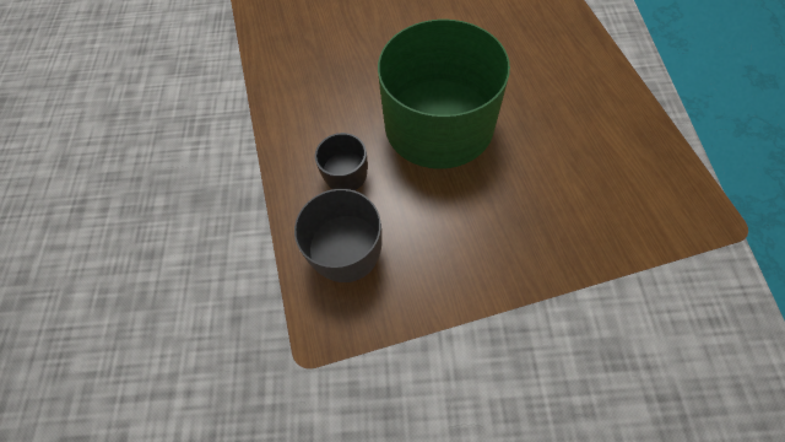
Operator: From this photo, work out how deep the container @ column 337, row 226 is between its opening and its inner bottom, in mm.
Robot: Approx. 38 mm
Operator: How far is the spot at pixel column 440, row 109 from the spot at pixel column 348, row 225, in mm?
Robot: Approx. 148 mm
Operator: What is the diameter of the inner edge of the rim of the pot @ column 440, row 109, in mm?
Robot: Approx. 103 mm
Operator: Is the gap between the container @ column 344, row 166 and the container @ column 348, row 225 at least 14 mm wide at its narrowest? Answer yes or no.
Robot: Yes
